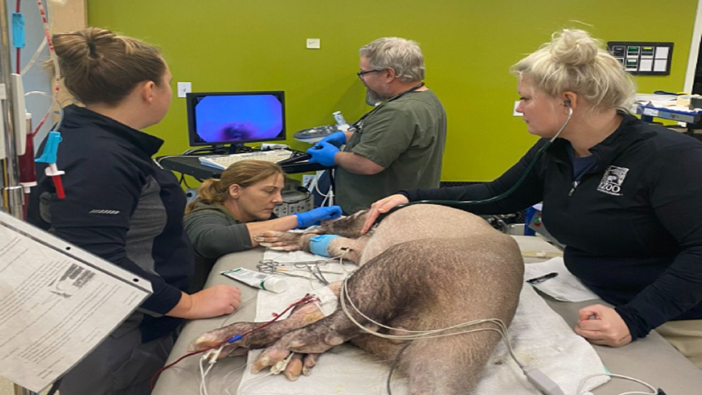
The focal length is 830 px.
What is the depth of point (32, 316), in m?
1.567
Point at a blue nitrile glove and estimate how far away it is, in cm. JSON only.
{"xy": [317, 215], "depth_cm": 268.8}
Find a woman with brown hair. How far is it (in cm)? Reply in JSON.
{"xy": [123, 204], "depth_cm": 184.8}
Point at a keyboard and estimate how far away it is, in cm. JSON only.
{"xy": [244, 156], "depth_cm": 354.6}
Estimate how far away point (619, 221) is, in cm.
204.7
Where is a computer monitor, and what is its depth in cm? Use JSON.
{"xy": [235, 117], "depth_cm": 368.1}
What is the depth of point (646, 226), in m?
2.024
